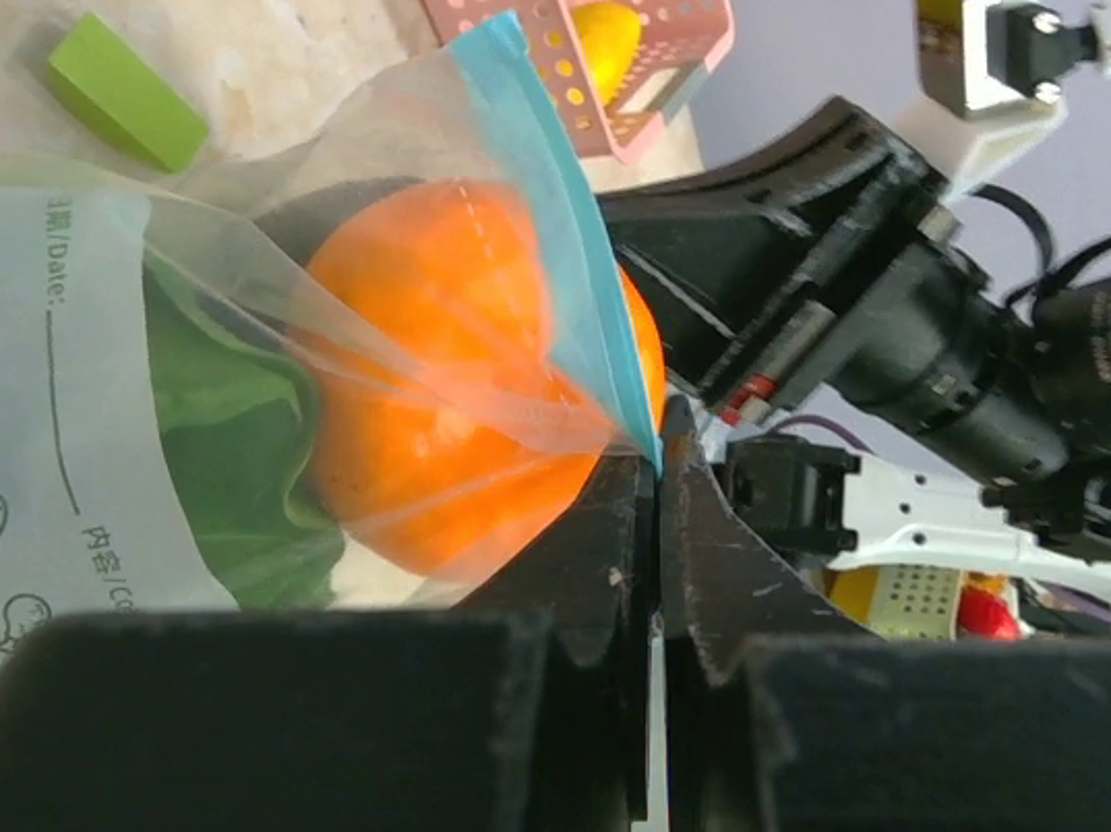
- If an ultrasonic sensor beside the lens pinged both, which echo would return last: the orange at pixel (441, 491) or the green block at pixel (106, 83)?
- the green block
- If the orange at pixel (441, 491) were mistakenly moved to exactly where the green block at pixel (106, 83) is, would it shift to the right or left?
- left
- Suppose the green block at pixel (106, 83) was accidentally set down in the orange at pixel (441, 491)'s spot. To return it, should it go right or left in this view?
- left
